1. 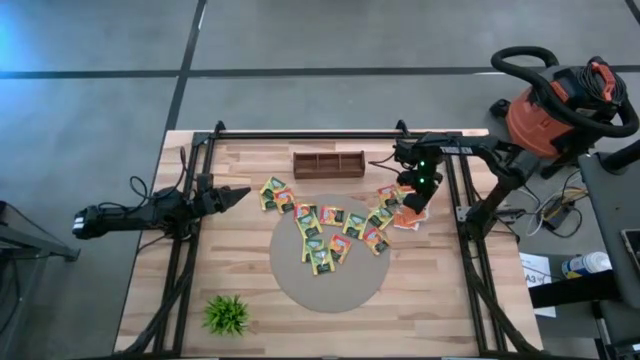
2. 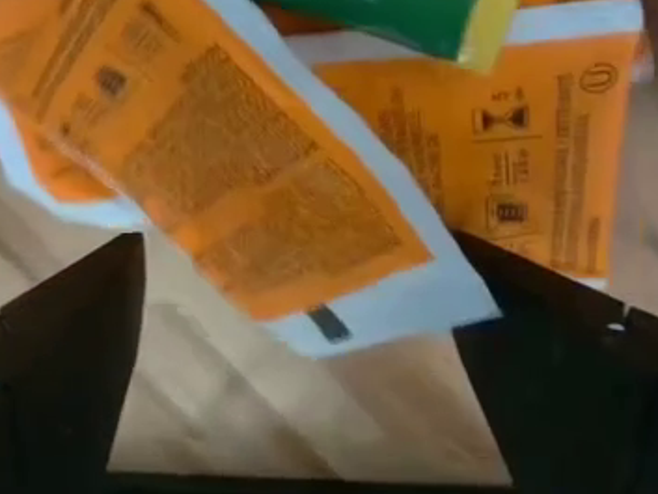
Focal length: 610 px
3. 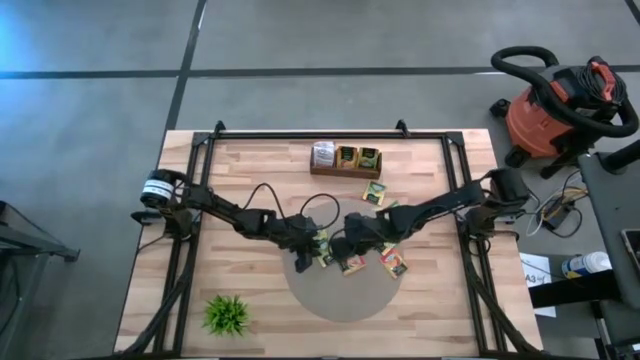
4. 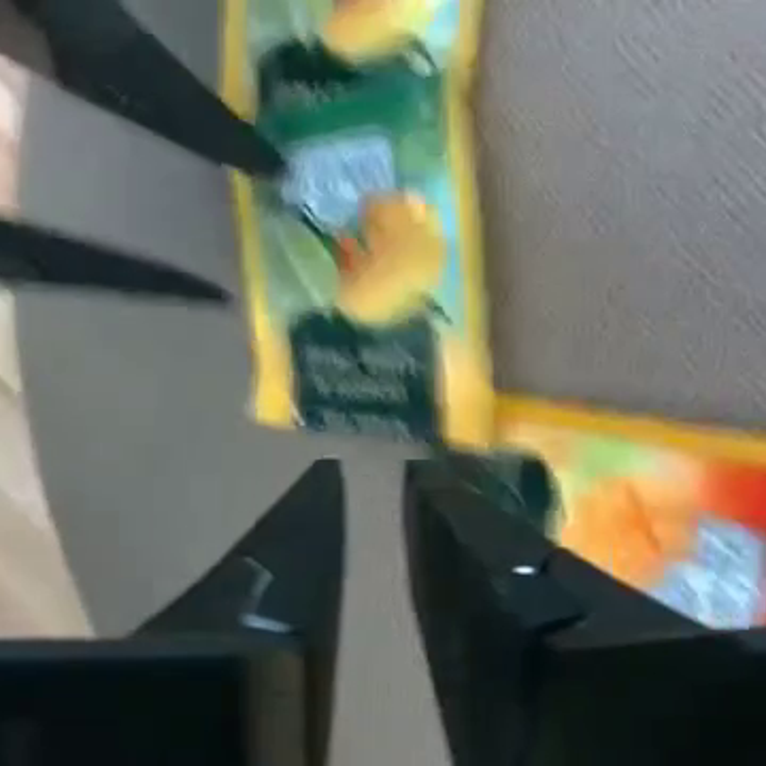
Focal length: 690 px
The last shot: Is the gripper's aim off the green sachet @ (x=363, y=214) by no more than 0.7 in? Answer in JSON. {"answer": false}
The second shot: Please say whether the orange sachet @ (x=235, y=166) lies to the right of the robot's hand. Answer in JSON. {"answer": false}
